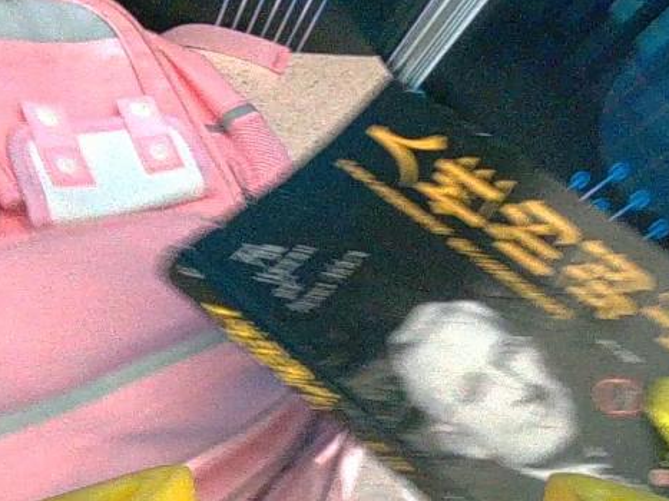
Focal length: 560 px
If the robot picked up the dark book located at (486, 325), would it need to carry it left or right to reach the bag located at (76, 142)? left
is the bag located at (76, 142) down or up from the dark book located at (486, 325) in the photo? one word answer up
Would a robot that picked up the dark book located at (486, 325) and carried it to the bag located at (76, 142) need to move it farther from the camera or closer to the camera? farther
